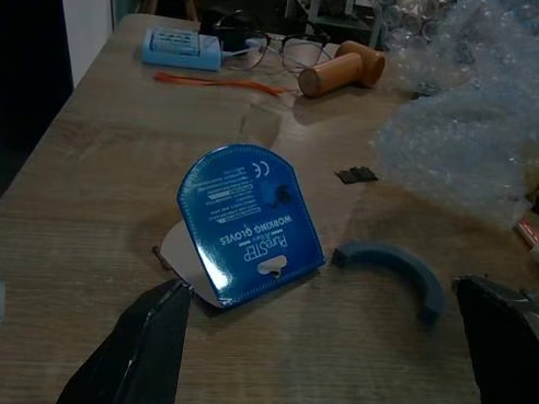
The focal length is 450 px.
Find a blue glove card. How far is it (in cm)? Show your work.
Location: (249, 226)
Opposite edges: (160, 256), (303, 194)
Apparent size = √((303 − 160)² + (256 − 194)²) = 156 px
Real size ≈ 8.5 cm
Distance from the camera = focal length × real size ÷ apparent size = 450 × 8.5 ÷ 156 = 24.5 cm
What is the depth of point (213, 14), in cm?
52.4
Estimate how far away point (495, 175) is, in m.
0.285
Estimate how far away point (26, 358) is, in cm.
18.4
